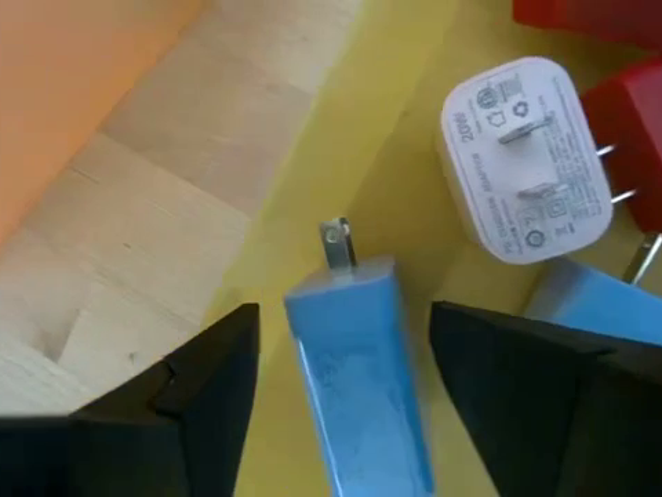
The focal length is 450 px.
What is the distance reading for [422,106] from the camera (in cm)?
14.2

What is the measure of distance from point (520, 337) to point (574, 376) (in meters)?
0.01

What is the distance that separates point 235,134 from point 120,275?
71mm

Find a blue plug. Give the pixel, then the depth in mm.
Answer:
(355, 362), 106 mm

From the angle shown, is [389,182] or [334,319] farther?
[389,182]

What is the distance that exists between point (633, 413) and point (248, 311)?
0.07 metres

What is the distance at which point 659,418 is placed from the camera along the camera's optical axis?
0.05 meters

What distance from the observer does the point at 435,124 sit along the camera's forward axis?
0.467ft

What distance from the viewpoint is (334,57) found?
0.482 ft

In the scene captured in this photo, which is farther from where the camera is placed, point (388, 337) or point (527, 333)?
point (388, 337)

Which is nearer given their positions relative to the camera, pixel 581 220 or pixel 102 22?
pixel 581 220

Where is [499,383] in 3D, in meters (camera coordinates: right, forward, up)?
(0.028, 0.077, -0.023)

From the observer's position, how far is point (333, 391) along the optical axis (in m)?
0.11

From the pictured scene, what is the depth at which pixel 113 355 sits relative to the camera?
175 millimetres

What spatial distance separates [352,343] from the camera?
0.347 ft

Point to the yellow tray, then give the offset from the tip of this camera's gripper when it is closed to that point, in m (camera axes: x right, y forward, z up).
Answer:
(422, 180), offset (0.024, 0.035, 0.040)

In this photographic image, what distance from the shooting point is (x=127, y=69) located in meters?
0.16

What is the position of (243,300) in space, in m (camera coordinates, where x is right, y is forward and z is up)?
(-0.032, 0.162, -0.019)

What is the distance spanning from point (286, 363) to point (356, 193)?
6.5cm
